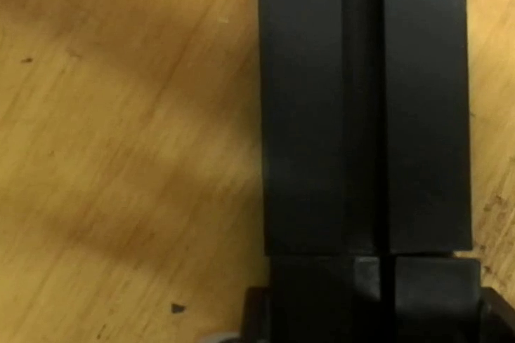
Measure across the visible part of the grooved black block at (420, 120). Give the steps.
Real span ≈ 2.6 cm
Edges: (387, 121), (468, 119)
Apparent span = √((468 - 387)² + (121 - 119)²) = 81 px
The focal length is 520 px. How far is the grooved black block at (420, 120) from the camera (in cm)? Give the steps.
Distance from the camera = focal length · real span / apparent span = 520 · 2.6 / 81 = 16.7 cm
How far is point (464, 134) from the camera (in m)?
0.16
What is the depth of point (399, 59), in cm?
16.2
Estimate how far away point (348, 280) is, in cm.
15.9
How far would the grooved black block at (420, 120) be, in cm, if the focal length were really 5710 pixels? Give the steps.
Distance from the camera = focal length · real span / apparent span = 5710 · 2.6 / 81 = 183.3 cm
